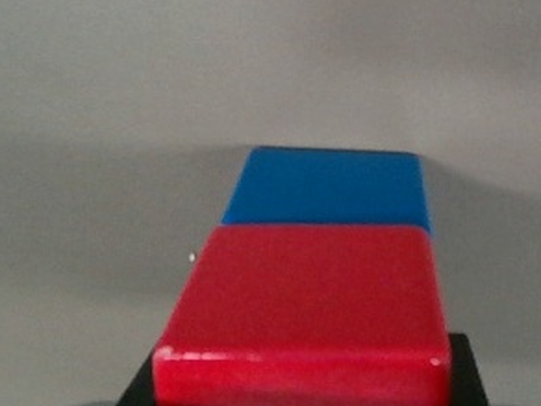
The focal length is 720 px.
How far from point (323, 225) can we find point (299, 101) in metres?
0.05

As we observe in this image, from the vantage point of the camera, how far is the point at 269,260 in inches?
6.08

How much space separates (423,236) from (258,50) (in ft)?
0.24

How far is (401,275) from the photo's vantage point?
0.479ft

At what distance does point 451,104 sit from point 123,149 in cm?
9.6

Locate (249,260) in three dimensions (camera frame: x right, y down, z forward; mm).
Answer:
(-4, 12, 155)

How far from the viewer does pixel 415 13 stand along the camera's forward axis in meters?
0.19

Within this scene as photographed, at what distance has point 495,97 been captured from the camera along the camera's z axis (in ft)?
0.63

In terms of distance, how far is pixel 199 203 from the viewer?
22.0 cm

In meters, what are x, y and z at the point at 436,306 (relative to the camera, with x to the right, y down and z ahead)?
(0.032, 0.020, 0.136)

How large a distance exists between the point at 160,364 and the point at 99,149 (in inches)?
4.08

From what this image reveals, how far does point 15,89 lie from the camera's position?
0.21 metres

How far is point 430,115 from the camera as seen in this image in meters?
0.20

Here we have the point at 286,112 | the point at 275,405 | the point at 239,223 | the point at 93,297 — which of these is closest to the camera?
the point at 275,405

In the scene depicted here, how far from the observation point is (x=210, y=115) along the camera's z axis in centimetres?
20.8

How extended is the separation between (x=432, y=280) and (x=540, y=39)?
82 mm

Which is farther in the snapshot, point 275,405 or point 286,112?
point 286,112

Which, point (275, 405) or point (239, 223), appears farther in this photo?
point (239, 223)

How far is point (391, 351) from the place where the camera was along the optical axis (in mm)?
125

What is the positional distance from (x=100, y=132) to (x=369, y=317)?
0.11 m

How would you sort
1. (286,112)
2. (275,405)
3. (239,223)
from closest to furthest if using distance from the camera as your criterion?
(275,405) → (239,223) → (286,112)

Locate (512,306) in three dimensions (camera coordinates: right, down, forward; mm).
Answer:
(75, 32, 220)
